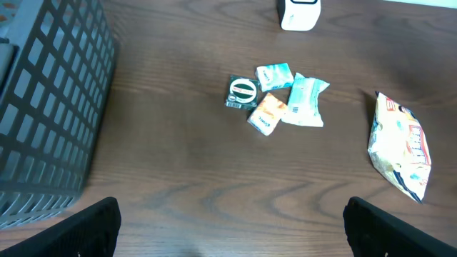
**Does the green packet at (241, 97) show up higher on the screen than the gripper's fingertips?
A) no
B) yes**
B

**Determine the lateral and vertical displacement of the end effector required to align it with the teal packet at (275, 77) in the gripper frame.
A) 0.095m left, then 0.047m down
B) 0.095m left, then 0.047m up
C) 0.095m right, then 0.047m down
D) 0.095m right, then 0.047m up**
C

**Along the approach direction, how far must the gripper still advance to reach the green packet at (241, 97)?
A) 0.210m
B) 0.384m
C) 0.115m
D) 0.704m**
B

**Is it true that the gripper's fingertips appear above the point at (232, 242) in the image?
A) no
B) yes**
B

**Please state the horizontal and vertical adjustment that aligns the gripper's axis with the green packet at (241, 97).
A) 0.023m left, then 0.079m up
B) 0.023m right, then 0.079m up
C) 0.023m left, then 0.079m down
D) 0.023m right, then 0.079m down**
D

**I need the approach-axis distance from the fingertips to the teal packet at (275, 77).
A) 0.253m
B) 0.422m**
B

